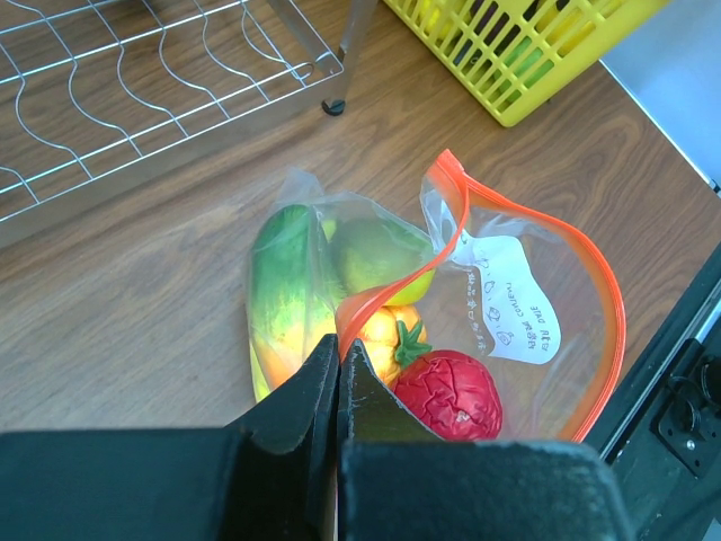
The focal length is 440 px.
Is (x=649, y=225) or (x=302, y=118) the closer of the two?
(x=302, y=118)

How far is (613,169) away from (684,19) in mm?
212

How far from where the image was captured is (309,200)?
0.410 metres

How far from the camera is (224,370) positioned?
1.155ft

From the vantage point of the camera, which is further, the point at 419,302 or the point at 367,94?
the point at 367,94

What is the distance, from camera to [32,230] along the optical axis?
0.300 metres

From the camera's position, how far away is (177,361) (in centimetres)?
34.4

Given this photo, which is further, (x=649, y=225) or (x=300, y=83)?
(x=649, y=225)

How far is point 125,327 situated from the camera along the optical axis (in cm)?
34.1

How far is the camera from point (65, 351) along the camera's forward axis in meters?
0.325

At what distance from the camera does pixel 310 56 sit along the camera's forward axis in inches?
17.93

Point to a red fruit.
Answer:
(451, 396)

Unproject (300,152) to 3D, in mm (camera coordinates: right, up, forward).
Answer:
(-65, 117, 424)

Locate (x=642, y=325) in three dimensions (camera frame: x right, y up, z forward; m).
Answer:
(0.307, -0.057, 0.485)

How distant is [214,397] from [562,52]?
42.5 centimetres

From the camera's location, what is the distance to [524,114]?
48.0cm

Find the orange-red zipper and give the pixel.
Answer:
(608, 304)

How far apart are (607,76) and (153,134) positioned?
568 millimetres

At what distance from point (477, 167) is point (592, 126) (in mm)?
190
